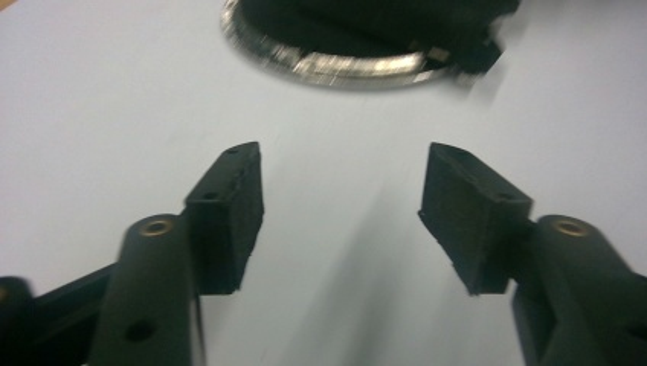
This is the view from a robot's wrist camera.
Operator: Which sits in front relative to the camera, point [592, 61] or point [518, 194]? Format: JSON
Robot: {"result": "point [518, 194]"}
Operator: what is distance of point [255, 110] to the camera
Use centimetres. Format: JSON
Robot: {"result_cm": 18.7}
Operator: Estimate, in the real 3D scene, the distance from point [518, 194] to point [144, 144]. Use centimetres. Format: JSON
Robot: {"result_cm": 18.1}
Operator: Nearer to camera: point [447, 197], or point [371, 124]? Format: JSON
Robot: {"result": "point [447, 197]"}
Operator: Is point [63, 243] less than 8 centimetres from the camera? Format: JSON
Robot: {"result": false}
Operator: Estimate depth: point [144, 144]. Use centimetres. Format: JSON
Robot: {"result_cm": 18.3}
